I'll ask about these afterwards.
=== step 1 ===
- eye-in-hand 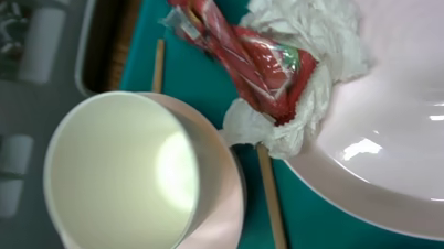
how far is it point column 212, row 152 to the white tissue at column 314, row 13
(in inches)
Around 3.3 inches.
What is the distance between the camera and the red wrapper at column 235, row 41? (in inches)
Its depth is about 6.9 inches.
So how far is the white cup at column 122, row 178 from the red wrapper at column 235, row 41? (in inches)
Just about 3.9 inches.
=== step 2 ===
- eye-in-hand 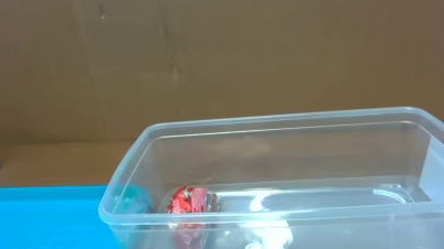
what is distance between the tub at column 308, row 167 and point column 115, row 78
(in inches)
14.5 inches
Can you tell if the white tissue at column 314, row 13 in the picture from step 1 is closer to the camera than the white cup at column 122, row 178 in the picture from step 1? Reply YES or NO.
YES
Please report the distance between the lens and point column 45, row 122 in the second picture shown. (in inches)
I'd say 26.6 inches.
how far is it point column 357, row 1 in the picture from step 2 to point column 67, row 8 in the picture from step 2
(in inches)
Roughly 17.7 inches in a straight line.
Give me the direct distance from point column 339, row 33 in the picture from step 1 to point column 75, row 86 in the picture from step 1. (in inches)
Best guess: 7.0 inches.
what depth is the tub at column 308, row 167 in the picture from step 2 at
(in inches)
17.4 inches or so.
